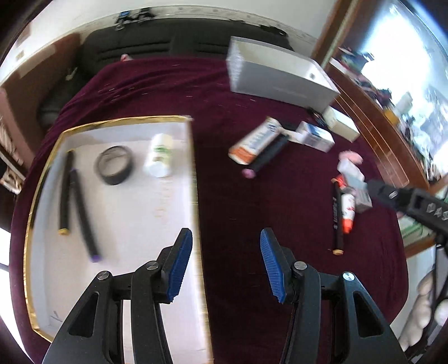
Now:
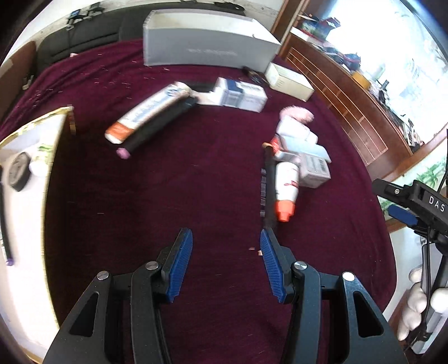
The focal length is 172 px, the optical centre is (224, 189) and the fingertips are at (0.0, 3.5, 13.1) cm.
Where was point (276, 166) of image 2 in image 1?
[341, 196]
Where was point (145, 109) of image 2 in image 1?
[257, 139]
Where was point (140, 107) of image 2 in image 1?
[252, 136]
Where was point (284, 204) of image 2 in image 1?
[347, 222]
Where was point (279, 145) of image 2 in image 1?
[343, 181]
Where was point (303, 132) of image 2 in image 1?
[357, 172]
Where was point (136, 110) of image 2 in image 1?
[250, 137]
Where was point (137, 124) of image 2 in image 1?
[256, 151]
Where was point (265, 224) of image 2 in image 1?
[337, 235]
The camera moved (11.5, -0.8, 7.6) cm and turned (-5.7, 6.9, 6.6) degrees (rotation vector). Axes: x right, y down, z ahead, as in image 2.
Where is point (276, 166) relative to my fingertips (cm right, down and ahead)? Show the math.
Match in image 1: (341, 196)
Lens distortion: too large to triangulate
Depth by eye ≈ 20.3 cm
Right of the camera ≈ 6.4 cm
Down from the camera ≈ -2.9 cm
Offset = (right, down, depth) - fingertips = (6.4, -2.9, 20.3) - (0.0, 3.5, 13.1) = (6.4, -6.4, 7.2) cm
Between the fingers? no
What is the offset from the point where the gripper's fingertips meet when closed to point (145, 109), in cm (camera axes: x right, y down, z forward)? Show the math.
Match in image 1: (257, 139)
Lens distortion: too large to triangulate
Depth by eye ≈ 19.0 cm
Right of the camera ≈ -10.4 cm
Down from the camera ≈ -10.5 cm
Offset = (right, down, depth) - fingertips = (-10.4, -10.5, 19.0) - (0.0, 3.5, 13.1) = (-10.4, -14.0, 5.9) cm
Between the fingers? no
